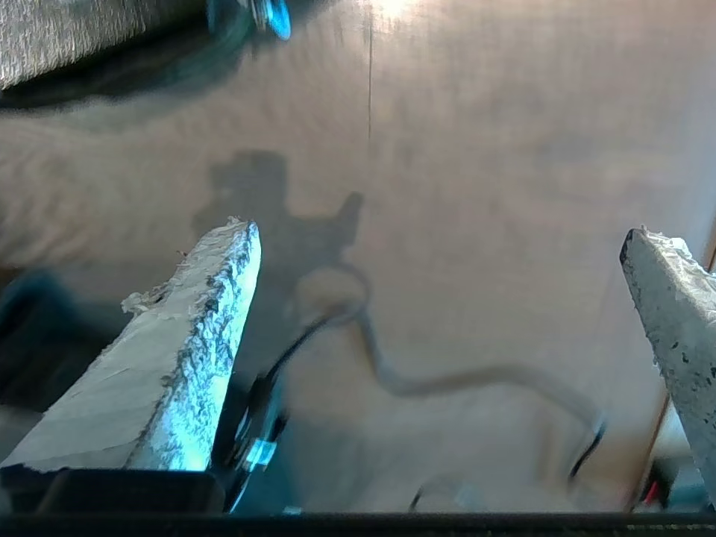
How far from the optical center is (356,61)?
482 millimetres

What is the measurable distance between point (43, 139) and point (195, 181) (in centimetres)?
14.1

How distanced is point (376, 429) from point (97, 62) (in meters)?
0.549

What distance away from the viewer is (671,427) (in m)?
0.728

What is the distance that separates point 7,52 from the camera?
13.04 inches

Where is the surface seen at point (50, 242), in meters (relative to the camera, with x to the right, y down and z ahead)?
(-0.322, -0.028, 0.535)

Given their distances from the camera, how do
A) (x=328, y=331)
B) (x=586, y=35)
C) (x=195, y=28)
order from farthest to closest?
1. (x=328, y=331)
2. (x=586, y=35)
3. (x=195, y=28)

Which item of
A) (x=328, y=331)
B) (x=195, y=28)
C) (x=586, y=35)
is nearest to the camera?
(x=195, y=28)

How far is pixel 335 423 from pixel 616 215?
46.6cm

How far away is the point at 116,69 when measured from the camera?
1.115ft

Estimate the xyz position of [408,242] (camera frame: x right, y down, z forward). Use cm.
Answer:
(6.1, -3.0, 56.8)

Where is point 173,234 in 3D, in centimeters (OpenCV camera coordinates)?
(-19.9, -3.7, 54.2)

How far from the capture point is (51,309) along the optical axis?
0.543 meters

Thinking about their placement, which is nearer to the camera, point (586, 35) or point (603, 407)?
point (586, 35)

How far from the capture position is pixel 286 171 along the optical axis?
0.523m

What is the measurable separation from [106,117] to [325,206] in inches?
8.97

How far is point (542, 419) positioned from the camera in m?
0.704

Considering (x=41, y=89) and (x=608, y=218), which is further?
(x=608, y=218)

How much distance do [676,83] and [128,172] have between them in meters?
0.601

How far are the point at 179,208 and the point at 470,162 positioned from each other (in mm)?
320

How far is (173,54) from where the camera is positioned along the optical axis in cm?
33.8

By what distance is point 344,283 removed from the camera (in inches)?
23.01

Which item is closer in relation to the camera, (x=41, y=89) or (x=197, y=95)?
(x=41, y=89)
